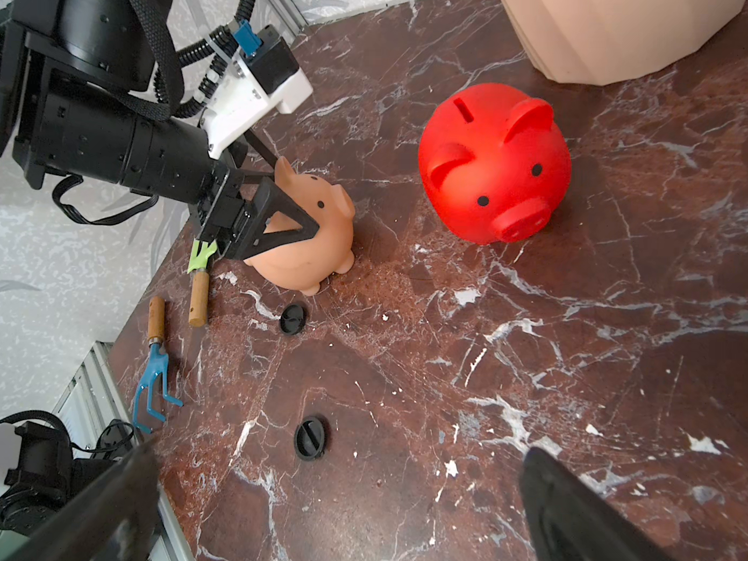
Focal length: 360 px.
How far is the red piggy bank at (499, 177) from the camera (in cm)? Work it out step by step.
True size ≈ 11.2 cm
Edge pixels: (464, 89), (524, 238)
Size in pixels = √((524 - 464)² + (238 - 89)²) = 161 px
Depth = focal length · true size / size in pixels = 360 · 11.2 / 161 = 25.0 cm
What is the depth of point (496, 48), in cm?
40.9
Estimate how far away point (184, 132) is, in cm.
26.9
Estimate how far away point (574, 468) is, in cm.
22.7
